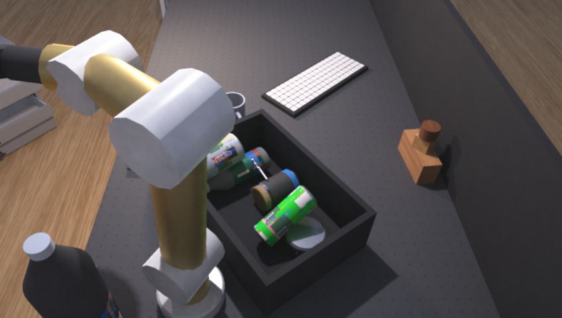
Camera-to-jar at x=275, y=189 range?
89.2 centimeters
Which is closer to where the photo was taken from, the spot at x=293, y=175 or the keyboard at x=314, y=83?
The spot at x=293, y=175
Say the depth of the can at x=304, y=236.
84.3 centimeters
